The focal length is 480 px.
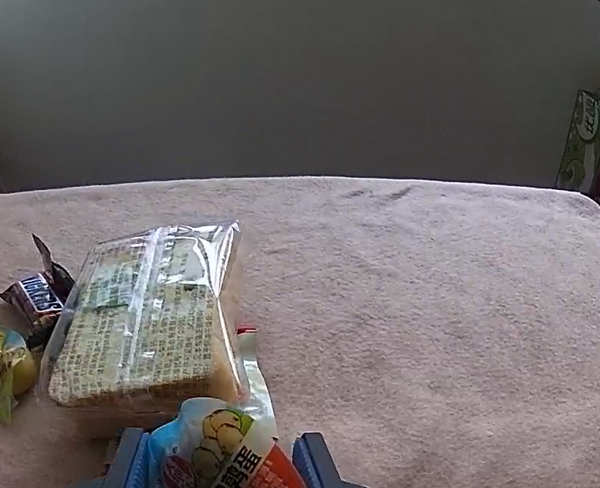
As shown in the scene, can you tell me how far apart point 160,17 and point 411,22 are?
0.40 m

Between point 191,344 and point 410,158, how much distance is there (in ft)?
2.44

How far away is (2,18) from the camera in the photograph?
0.65m

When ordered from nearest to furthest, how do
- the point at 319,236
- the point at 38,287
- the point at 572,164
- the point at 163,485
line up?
1. the point at 163,485
2. the point at 38,287
3. the point at 319,236
4. the point at 572,164

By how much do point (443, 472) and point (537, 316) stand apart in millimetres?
130

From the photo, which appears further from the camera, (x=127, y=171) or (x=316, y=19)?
(x=127, y=171)

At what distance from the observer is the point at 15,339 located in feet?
0.70

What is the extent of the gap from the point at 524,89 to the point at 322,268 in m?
0.69

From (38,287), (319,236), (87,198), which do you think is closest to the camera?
(38,287)

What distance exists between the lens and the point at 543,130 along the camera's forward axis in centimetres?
81.4

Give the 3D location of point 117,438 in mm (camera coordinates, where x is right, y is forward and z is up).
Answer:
(-79, 185, -84)

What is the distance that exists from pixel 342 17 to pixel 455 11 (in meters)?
0.19

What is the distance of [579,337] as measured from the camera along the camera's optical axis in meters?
0.25

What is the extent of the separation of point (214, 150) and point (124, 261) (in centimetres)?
63.5

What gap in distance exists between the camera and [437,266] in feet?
0.99

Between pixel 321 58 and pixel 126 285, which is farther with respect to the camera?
pixel 321 58

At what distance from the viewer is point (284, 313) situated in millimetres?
264

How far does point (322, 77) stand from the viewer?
0.76 metres

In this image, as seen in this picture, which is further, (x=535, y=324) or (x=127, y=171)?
(x=127, y=171)

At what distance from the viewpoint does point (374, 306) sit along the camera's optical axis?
0.27m

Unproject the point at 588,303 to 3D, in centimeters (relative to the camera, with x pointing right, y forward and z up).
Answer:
(19.6, 27.7, -3.0)

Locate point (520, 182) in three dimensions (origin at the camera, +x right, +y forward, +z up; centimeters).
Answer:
(44.3, 87.9, 13.5)

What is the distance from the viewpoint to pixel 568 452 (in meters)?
0.19
